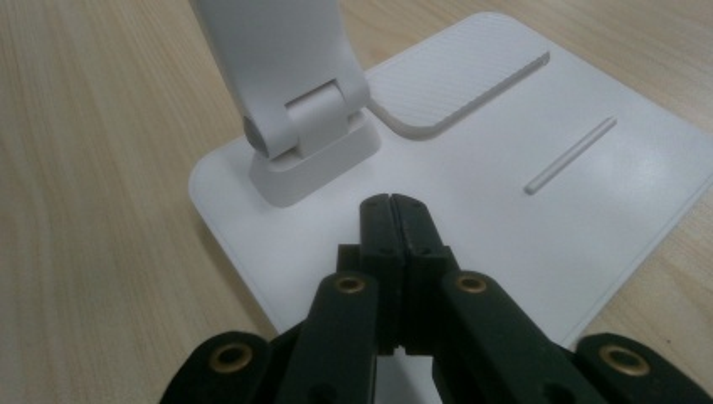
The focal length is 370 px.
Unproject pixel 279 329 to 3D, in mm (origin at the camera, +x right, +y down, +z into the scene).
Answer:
(-21, 35, 102)

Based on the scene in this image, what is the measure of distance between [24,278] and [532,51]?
215 millimetres

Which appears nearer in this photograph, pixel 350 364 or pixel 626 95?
pixel 350 364

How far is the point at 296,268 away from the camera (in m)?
0.112

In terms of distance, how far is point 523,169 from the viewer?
0.131m

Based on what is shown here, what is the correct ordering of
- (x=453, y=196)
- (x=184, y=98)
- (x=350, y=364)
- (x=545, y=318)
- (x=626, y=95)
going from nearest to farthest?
(x=350, y=364)
(x=545, y=318)
(x=453, y=196)
(x=626, y=95)
(x=184, y=98)

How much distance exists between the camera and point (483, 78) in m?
0.148

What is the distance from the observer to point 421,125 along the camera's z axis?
13.5 centimetres

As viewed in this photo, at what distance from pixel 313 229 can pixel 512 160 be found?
76mm

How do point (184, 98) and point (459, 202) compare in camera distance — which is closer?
point (459, 202)

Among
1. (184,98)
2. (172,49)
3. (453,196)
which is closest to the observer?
(453,196)

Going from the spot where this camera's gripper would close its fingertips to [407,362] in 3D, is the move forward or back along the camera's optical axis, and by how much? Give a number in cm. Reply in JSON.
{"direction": "back", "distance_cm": 2.9}

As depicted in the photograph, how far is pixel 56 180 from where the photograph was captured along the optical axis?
5.87 inches

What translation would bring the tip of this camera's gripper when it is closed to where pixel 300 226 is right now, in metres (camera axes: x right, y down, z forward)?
(-0.027, 0.001, 0.006)

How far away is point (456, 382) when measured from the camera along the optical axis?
63 mm

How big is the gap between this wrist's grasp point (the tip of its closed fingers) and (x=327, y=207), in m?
0.021

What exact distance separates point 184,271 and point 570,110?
6.28 inches

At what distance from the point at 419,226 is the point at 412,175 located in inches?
1.78

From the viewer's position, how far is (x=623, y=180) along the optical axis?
0.129 meters

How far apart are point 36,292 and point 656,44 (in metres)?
0.305

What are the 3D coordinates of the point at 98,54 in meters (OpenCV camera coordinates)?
(-0.139, -0.079, 0.195)

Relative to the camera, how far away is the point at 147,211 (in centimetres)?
14.1

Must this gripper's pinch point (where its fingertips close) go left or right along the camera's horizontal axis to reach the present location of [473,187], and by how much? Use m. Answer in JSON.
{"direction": "right", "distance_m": 0.032}

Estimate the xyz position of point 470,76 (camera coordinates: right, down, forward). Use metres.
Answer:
(0.047, -0.051, 0.149)

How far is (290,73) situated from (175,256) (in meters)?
0.078

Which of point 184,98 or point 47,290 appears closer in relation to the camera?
point 47,290

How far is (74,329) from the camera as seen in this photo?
0.382 ft
